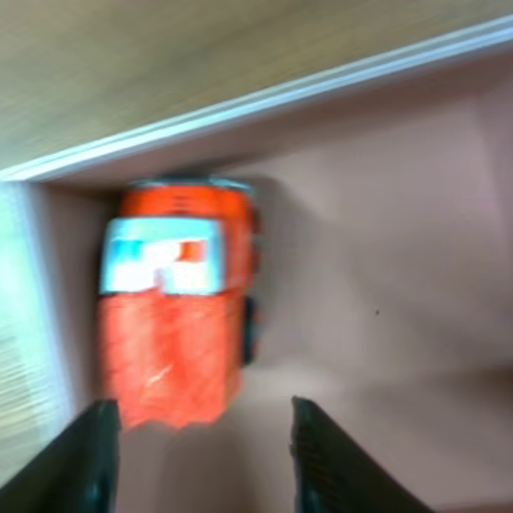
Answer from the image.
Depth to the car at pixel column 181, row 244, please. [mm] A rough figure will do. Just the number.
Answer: 178
